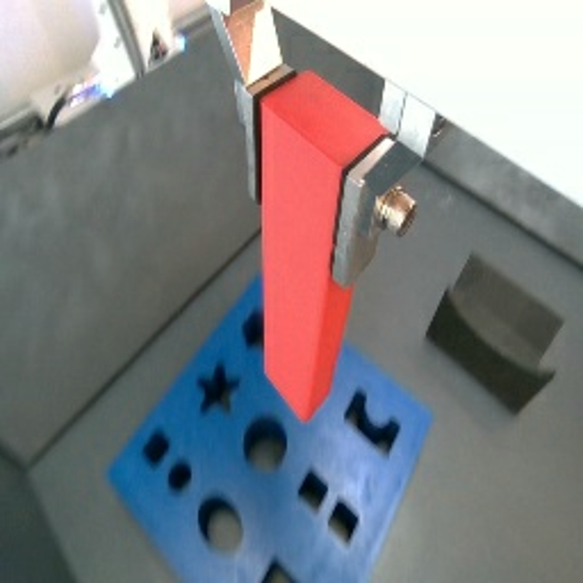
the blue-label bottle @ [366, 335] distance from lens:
not found
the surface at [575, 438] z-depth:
39.7 cm
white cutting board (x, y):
not in this picture
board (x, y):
[285, 447]
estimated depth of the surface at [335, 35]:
8.5 cm
